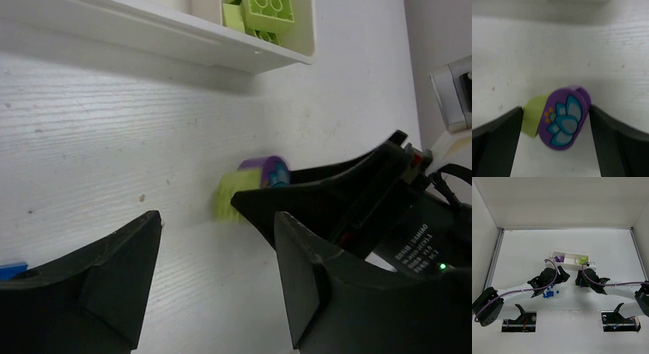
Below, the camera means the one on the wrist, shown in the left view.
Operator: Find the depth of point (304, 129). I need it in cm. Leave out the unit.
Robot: 35.8
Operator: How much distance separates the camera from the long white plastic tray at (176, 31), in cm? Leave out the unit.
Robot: 19.8
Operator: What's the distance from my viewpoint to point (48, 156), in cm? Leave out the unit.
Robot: 19.0
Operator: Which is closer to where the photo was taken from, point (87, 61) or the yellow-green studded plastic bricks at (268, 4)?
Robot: point (87, 61)
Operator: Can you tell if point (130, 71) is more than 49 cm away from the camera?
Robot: no
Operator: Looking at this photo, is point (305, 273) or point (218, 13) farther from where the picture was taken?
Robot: point (218, 13)
